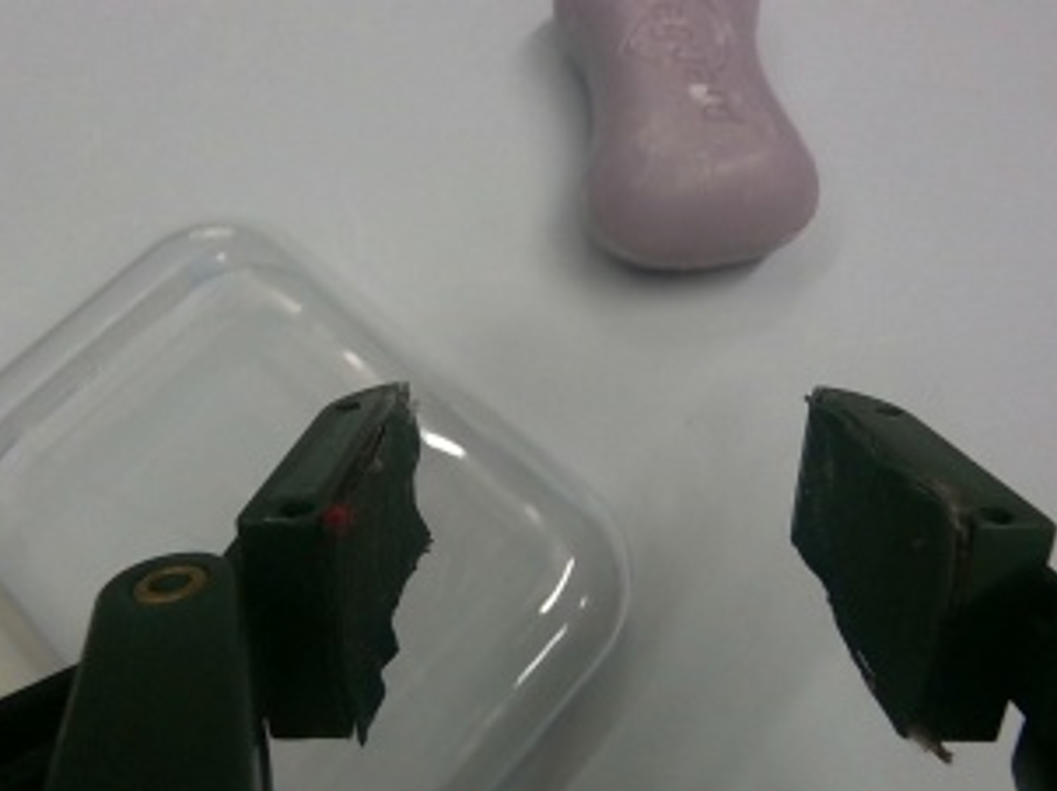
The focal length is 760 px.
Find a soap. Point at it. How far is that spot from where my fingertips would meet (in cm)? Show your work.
Where the fingertips would meet: at (604, 470), depth ~ 11.4 cm
Soap: at (687, 141), depth ~ 15.7 cm
Forward = object depth - fingertip depth = 15.7 - 11.4 = 4.3 cm
Right of the fingertips ~ 2.1 cm
Down from the fingertips ~ -6.5 cm
Straight-line distance = sqrt(forward**2 + right**2 + down**2) = sqrt(4.3**2 + 2.1**2 + (-6.5)**2) = 8.1 cm
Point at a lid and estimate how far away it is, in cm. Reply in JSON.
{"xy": [169, 442], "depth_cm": 17.1}
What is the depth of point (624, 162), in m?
0.159
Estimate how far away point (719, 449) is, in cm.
16.3
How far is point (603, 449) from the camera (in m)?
0.164
